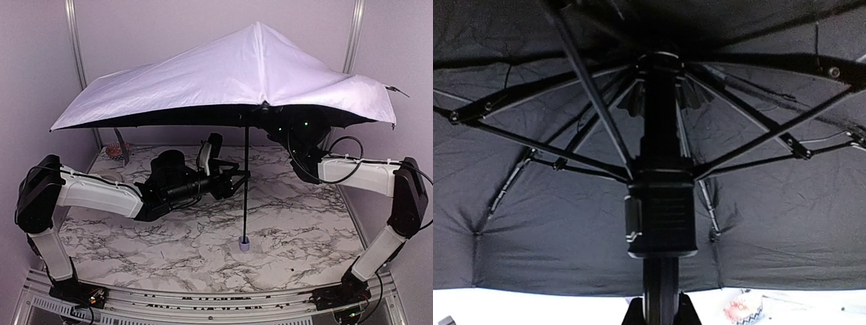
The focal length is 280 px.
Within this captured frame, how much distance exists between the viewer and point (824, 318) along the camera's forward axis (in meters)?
0.471

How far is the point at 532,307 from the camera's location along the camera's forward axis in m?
0.640

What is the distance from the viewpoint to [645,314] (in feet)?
0.258

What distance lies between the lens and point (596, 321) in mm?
688

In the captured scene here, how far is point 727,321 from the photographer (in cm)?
68.9

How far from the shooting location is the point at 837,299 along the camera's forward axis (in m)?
0.496

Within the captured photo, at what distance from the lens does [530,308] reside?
63.7cm

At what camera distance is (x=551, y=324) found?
0.640 meters

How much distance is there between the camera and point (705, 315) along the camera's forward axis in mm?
773
